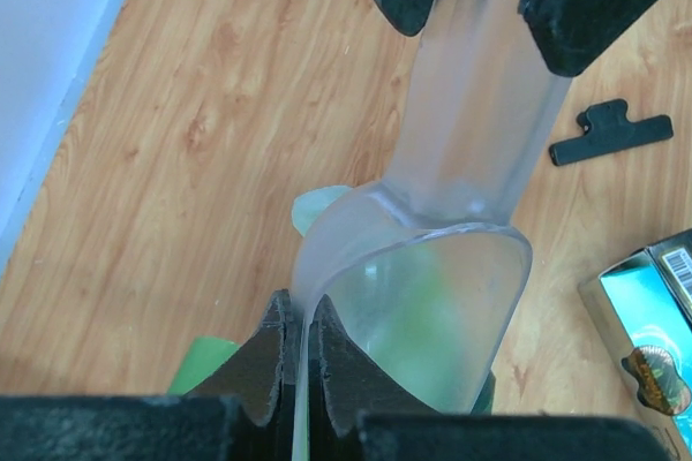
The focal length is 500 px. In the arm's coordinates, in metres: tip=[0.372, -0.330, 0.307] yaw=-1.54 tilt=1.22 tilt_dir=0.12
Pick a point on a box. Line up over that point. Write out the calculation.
Box: at (691, 333)
Where the gripper would land: (379, 371)
Offset right in the image ≈ 0.221 m
Offset up in the image ≈ 0.021 m
Image right, in the arm's axes = (cos(yaw), sin(yaw)) = (cos(-1.54), sin(-1.54)) = (0.031, -1.000)
Image up, in the arm's axes = (-sin(yaw), cos(yaw)) = (1.000, 0.031)
Move = offset right × image right + offset up × image up = 0.221 × (0.031, -1.000) + 0.021 × (1.000, 0.031) = (0.028, -0.220) m
New position = tip + move = (0.372, -0.330) + (0.028, -0.220) = (0.400, -0.550) m
Length of the move = √(0.028² + (-0.220)²) = 0.222 m
Lined up to begin with (within 0.02 m)? 0.222 ≥ 0.02, so no
